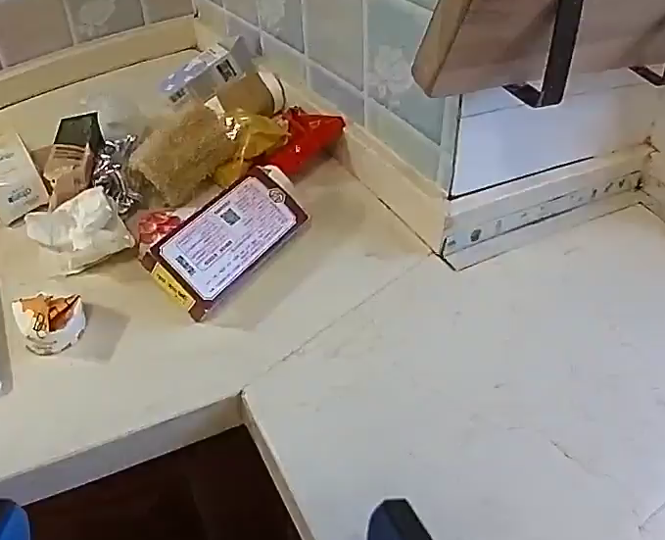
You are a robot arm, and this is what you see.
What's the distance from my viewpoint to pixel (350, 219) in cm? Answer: About 49.0cm.
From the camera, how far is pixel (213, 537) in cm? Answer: About 53.2cm.
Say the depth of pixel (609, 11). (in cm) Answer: About 32.4cm.
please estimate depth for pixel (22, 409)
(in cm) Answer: About 34.6cm.
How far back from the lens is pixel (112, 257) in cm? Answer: About 45.4cm.
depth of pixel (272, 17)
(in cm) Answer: About 57.8cm.
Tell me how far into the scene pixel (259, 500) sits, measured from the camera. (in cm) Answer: About 52.1cm.
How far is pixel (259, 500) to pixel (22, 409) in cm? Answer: About 25.4cm.
